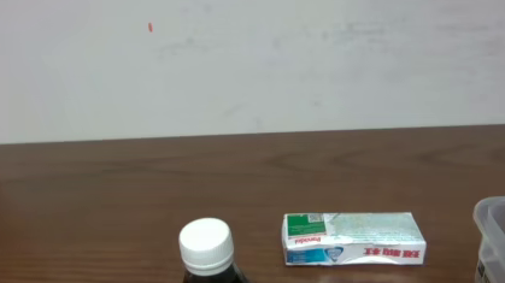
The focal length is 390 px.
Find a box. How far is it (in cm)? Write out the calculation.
Location: (327, 239)
Endpoints: (282, 239), (423, 239)
Apparent span = 423 - 282 = 141 px
Actual span ≈ 11.9 cm
Distance = focal length × actual span / apparent span = 390 × 11.9 / 141 = 32.9 cm
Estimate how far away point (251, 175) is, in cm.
50.0
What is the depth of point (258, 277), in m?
0.345
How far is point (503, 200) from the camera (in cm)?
24.8
